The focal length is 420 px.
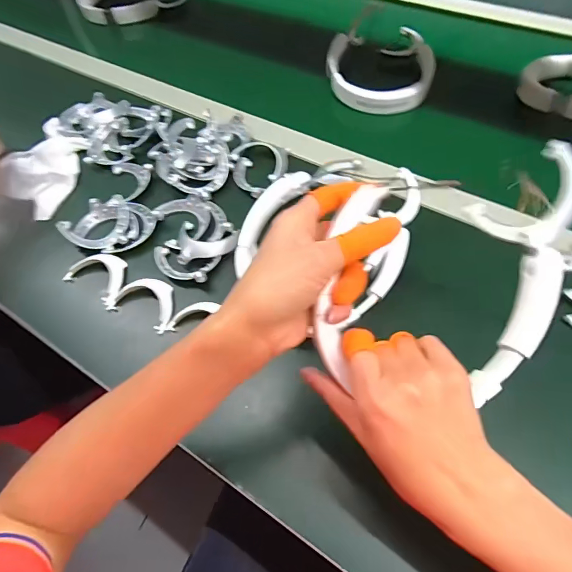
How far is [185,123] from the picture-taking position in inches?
21.28

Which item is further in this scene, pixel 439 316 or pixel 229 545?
pixel 229 545

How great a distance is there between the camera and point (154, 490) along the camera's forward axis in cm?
103.0

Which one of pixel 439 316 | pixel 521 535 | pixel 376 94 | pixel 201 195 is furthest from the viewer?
pixel 376 94

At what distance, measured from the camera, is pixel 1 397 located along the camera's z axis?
0.741 m

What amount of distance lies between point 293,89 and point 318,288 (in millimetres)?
492

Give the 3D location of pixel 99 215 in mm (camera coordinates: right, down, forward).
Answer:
(-223, -85, 493)

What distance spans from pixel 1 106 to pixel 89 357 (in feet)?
2.386

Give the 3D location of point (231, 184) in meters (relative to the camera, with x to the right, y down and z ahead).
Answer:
(-0.066, -0.124, 0.504)

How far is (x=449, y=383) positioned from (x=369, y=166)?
0.331 m

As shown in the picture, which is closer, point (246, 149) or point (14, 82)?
point (246, 149)

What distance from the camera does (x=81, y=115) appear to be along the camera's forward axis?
1.957 feet

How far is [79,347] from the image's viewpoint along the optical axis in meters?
0.703

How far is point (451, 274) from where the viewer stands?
1.346ft

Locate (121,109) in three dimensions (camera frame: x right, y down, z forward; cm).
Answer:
(-23.7, -25.4, 59.1)

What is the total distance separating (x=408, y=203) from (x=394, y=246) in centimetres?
5.7

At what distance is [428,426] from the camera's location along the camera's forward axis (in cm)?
22.6

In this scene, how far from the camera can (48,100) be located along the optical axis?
1.099 meters

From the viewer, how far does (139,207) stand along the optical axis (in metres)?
0.495

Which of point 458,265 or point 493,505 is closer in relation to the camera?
point 493,505

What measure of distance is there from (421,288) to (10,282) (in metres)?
0.540

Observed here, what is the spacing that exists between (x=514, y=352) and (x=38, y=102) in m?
1.250

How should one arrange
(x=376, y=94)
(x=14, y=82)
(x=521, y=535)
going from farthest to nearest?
(x=14, y=82)
(x=376, y=94)
(x=521, y=535)
